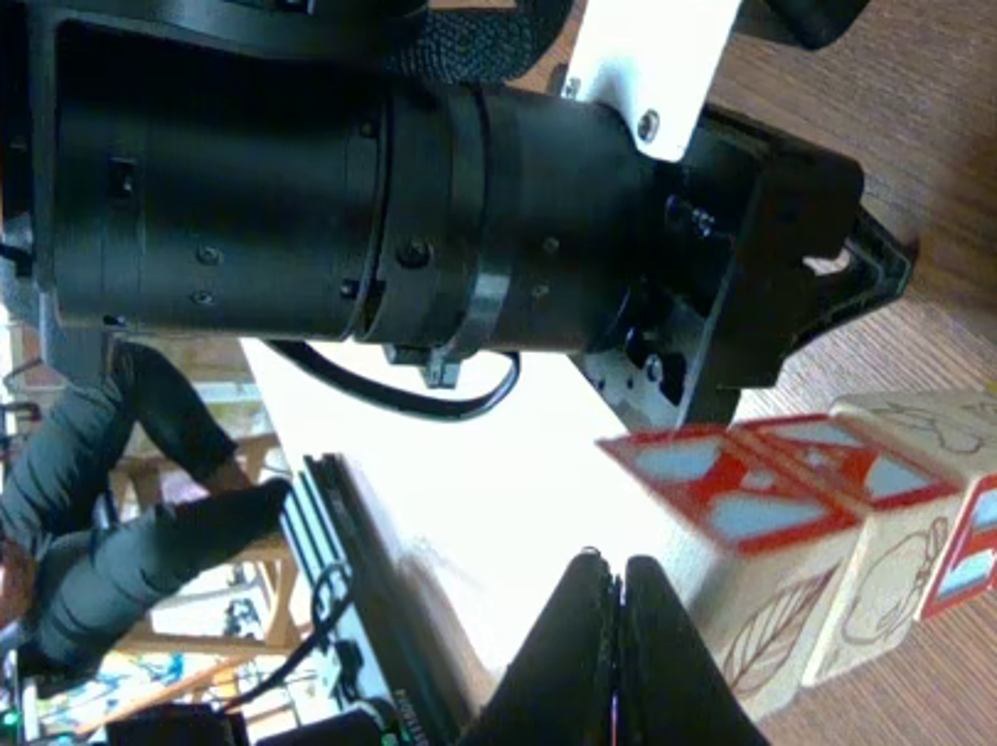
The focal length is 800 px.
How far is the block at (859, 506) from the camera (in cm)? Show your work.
True span ≈ 3.9 cm
Endpoints: (836, 422), (897, 643)
Span in the image = √((897 - 836)² + (643 - 422)²) = 229 px
Depth = focal length · true span / span in the image = 800 · 3.9 / 229 = 13.6 cm
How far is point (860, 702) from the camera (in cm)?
24.1
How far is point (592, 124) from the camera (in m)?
0.165
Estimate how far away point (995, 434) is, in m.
0.162
